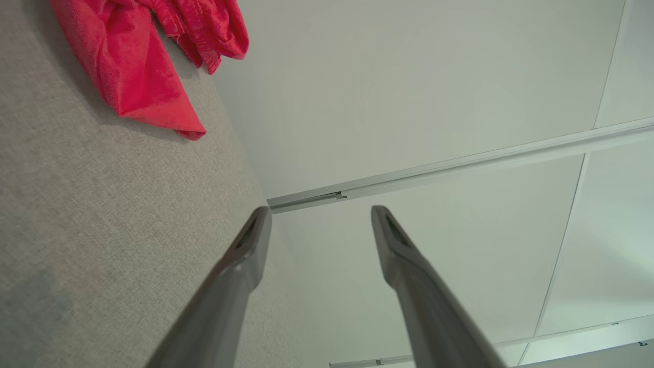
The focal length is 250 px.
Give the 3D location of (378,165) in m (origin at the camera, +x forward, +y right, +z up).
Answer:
(0.690, 0.149, 0.028)

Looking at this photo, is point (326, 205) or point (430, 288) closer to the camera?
point (430, 288)

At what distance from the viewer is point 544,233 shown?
2.446 ft

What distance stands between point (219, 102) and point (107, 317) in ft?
0.973

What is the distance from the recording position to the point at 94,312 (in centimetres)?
13.2

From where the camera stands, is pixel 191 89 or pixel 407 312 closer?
pixel 407 312

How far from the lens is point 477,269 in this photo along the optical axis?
0.831m

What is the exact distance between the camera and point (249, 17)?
1.808 ft

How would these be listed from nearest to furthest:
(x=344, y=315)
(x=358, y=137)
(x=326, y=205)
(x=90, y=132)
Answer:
(x=90, y=132) < (x=358, y=137) < (x=326, y=205) < (x=344, y=315)

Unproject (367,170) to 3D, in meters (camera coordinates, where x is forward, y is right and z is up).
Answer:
(0.700, 0.119, 0.015)

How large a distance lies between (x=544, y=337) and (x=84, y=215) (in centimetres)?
152.4

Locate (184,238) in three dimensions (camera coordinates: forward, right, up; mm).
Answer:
(213, -118, -53)

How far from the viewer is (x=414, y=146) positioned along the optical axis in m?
0.658

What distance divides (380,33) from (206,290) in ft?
2.020

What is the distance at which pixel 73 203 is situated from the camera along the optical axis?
13.4cm

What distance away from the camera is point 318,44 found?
571 millimetres

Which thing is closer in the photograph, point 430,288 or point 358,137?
point 430,288

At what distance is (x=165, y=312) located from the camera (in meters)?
0.177

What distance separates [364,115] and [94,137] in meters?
0.552

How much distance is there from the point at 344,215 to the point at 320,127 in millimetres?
289

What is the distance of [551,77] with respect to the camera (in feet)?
1.814

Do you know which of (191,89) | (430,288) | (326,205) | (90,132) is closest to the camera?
(430,288)

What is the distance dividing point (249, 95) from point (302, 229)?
0.441m
